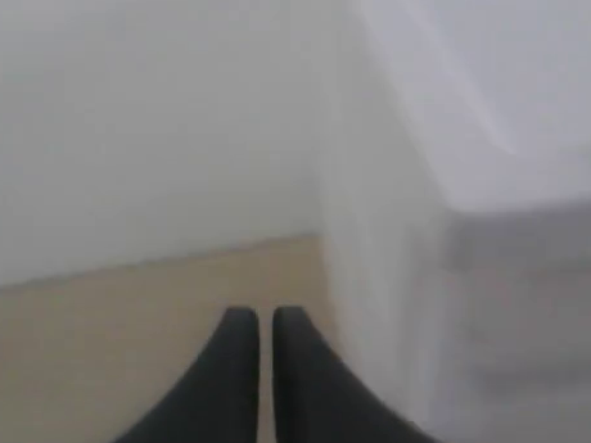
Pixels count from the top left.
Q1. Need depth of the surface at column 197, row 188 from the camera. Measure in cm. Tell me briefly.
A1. The surface at column 197, row 188 sits 43.4cm from the camera.

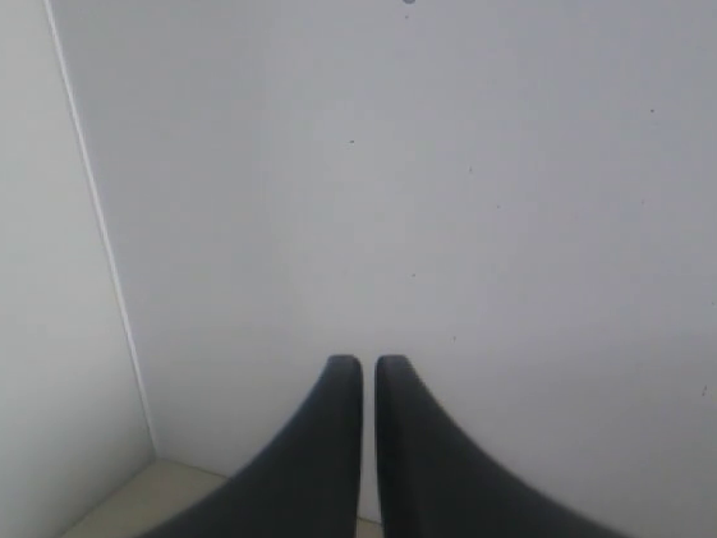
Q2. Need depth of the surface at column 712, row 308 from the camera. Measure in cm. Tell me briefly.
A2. The surface at column 712, row 308 sits 35.2cm from the camera.

